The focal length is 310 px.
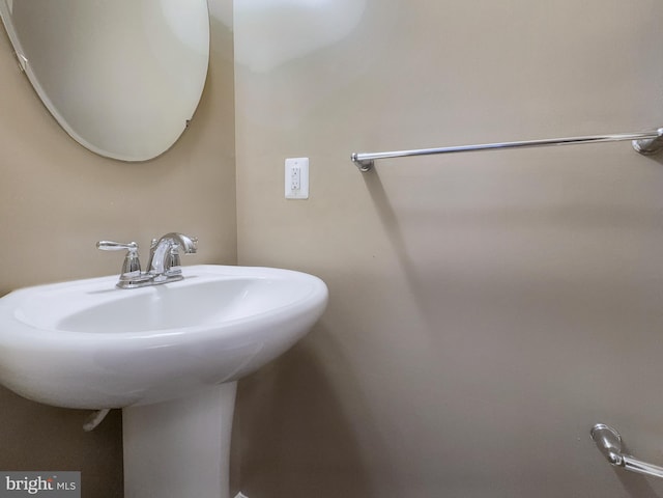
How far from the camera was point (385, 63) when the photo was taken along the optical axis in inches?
30.4

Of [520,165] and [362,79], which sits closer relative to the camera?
[520,165]

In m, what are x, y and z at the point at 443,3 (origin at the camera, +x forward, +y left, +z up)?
(0.71, -0.25, 0.55)

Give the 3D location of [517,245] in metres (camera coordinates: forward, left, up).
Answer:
(0.67, -0.40, 0.01)

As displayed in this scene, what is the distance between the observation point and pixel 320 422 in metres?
0.89

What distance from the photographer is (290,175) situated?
896 millimetres

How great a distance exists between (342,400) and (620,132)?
0.85 m

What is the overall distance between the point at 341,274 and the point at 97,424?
62 centimetres

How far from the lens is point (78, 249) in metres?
0.64

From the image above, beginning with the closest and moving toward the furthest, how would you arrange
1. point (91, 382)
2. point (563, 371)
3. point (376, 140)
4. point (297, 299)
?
point (91, 382)
point (297, 299)
point (563, 371)
point (376, 140)

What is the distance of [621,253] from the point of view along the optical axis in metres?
0.60

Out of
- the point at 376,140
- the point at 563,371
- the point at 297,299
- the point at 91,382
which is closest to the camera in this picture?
the point at 91,382

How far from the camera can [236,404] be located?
3.35ft

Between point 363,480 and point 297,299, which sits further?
point 363,480

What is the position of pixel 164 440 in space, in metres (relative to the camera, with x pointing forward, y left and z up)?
(0.59, 0.31, -0.36)

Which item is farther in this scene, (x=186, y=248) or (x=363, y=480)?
(x=363, y=480)

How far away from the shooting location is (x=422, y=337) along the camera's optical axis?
0.76 m

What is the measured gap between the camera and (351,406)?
0.84 metres

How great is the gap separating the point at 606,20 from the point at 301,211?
744 millimetres

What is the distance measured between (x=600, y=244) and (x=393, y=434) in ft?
2.08

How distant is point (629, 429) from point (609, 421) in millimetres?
30

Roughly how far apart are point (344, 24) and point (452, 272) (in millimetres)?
688

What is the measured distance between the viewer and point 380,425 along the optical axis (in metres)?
0.81
